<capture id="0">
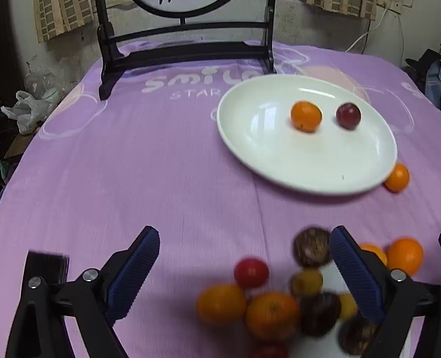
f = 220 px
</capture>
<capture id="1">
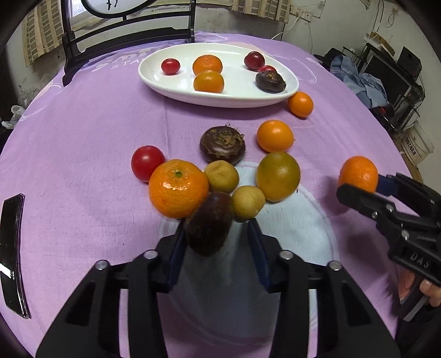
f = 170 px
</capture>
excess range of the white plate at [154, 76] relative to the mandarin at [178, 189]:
4.3 inches
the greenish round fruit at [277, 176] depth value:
4.8 inches
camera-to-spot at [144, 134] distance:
6.4 inches
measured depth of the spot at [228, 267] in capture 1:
4.4 inches
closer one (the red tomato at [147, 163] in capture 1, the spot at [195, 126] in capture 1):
The red tomato at [147, 163] in capture 1
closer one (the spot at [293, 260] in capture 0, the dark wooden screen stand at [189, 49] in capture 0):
The spot at [293, 260] in capture 0
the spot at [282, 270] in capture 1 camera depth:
2.7 inches
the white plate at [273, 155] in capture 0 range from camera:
10.5 inches
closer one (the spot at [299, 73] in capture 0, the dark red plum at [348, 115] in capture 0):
The dark red plum at [348, 115] in capture 0
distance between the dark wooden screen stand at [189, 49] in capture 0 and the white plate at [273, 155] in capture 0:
11.9 inches
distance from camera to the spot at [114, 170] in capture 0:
10.5 inches
